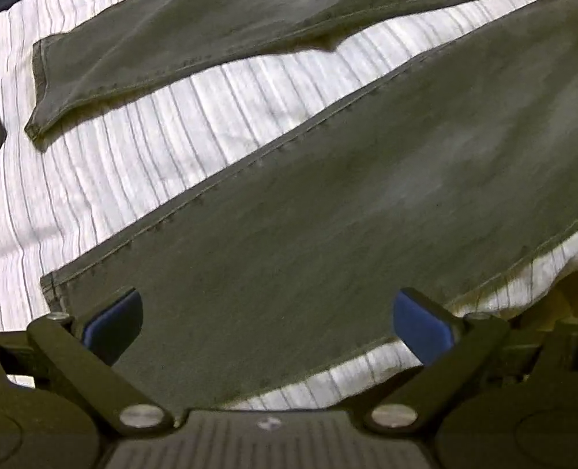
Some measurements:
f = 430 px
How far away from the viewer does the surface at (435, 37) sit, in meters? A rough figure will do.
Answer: 0.36 m
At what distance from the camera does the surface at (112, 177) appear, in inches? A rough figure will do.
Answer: 14 in
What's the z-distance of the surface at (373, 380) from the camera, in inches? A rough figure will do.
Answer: 11 in
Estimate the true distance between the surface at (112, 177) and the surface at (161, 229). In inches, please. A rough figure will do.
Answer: 3 in
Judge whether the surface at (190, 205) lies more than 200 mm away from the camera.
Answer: yes
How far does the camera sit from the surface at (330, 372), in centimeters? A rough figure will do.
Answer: 28 cm
